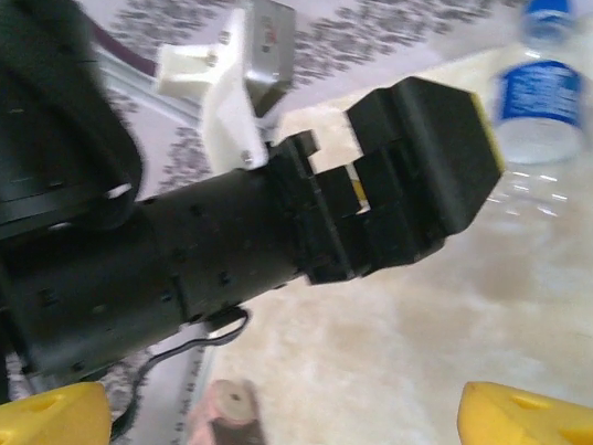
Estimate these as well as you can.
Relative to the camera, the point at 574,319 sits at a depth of 10.5 inches.
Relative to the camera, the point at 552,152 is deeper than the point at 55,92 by 7.2 inches.
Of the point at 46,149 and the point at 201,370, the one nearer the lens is the point at 46,149.
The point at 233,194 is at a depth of 6.9 inches.
